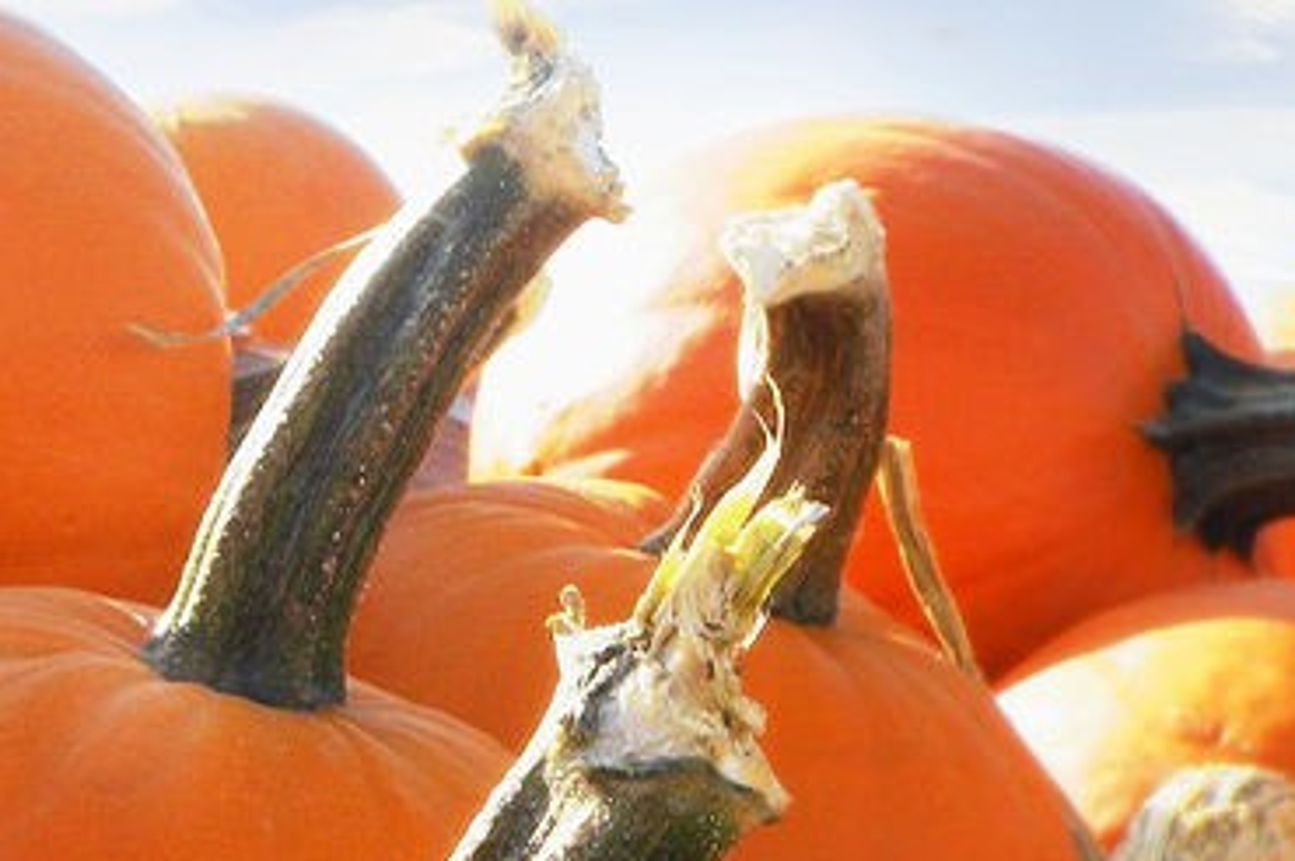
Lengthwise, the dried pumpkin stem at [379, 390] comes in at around 15.9 centimeters.
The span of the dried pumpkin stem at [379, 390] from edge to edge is 3.5 centimeters.
